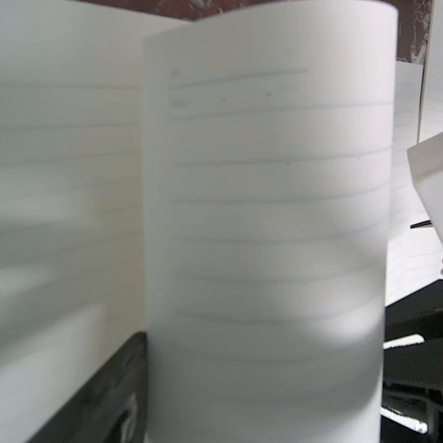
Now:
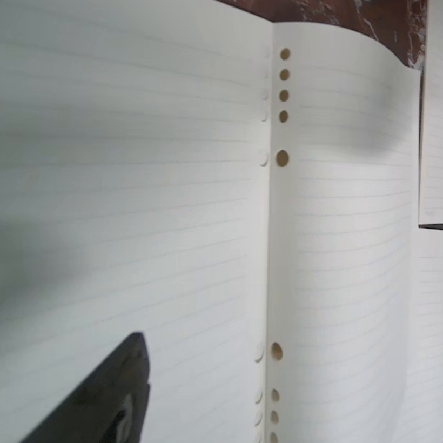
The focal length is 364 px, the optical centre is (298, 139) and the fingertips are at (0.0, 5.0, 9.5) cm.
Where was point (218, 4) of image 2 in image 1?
[201, 22]
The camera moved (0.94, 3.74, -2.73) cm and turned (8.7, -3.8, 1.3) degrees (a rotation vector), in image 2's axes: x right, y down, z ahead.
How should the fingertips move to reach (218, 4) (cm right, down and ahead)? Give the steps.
Match in image 1: (201, 22)
Lens distortion: small
With the camera's turn undone = (201, 22) rotated by (-8.7, 3.8, -1.3) degrees = (228, 84)
Shift in y = 84 - 4 = 80 px
Pixels from centre = 84 - 139 = -55 px
Depth = (focal length * move down - pixels from centre * move ahead) / shift = (364 * 3.74 - (-55) * (-2.73)) / 80 = (1361.36 - 150.15) / 80 = 1211.21 / 80 = 15.1 cm
Right of the camera ≈ -3.3 cm
Down from the camera ≈ -5.3 cm
Offset = (right, down, depth) - fingertips = (-3.3, -5.3, 15.1) - (0.0, 5.0, 9.5) = (-3.3, -10.3, 5.6) cm
Between the fingers? no
